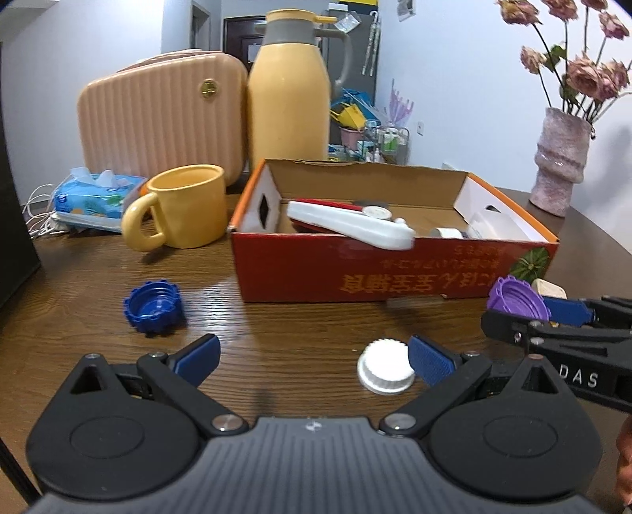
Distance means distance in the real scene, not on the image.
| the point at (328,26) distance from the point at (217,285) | 118.3 inches |
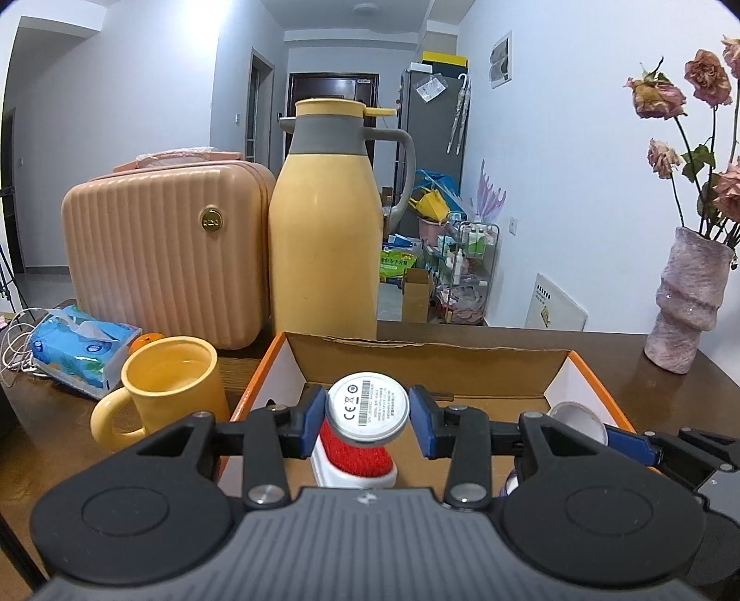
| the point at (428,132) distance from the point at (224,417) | 111.2 inches |
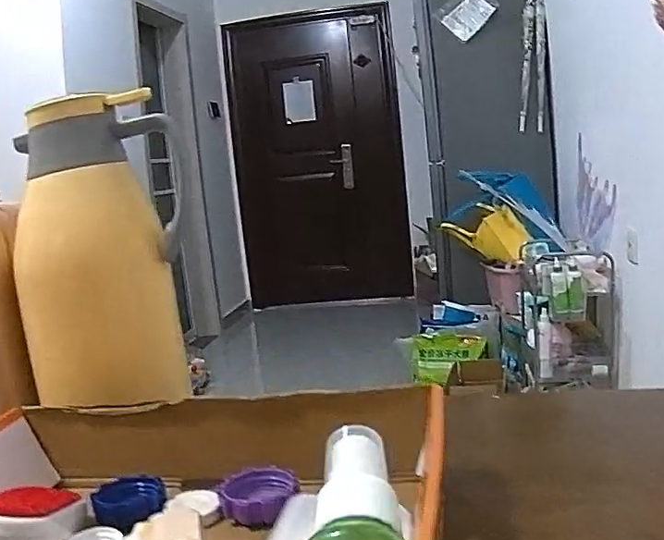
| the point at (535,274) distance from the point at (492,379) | 15.7 inches |
